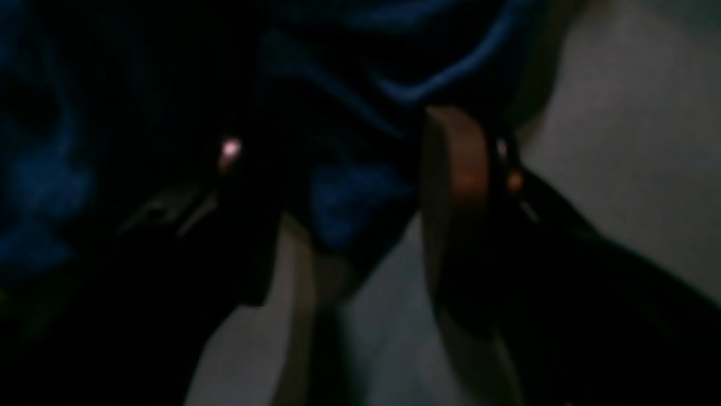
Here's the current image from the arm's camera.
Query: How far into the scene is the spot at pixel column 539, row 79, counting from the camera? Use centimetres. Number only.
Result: 10.0
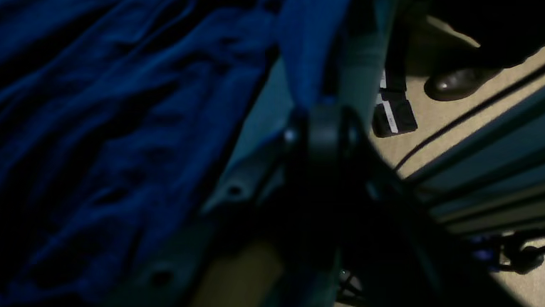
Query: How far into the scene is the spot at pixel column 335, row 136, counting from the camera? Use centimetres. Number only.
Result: 10.2
